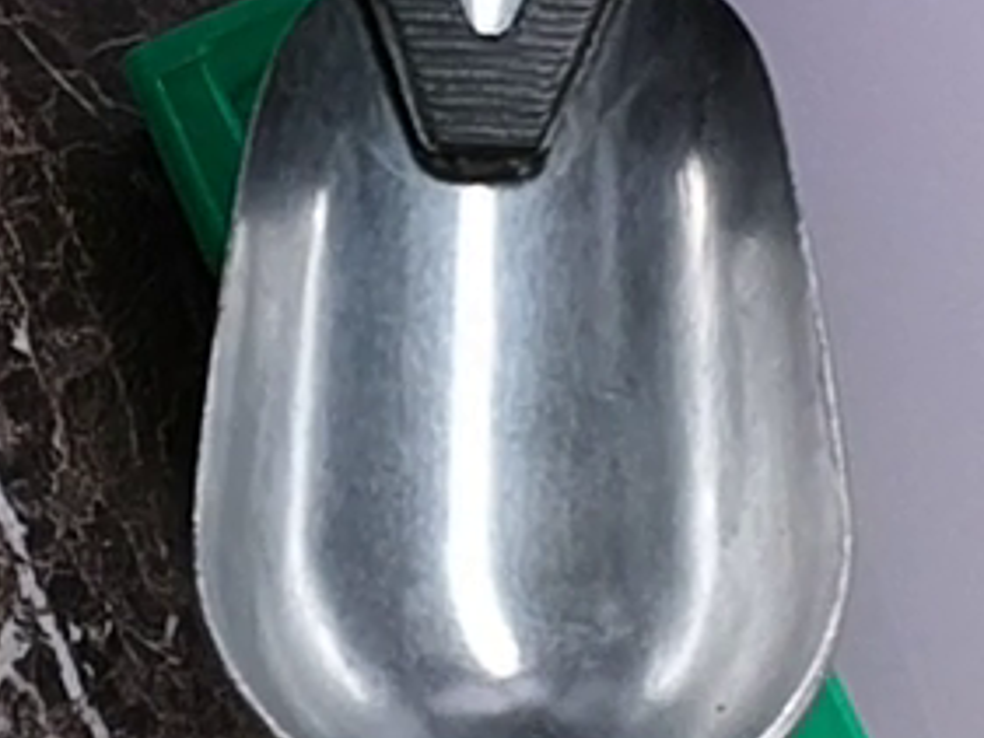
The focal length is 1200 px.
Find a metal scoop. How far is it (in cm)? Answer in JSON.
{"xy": [527, 505], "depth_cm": 11.4}
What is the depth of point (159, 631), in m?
0.32
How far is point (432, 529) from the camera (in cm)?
11.0
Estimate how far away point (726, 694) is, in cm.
9.5
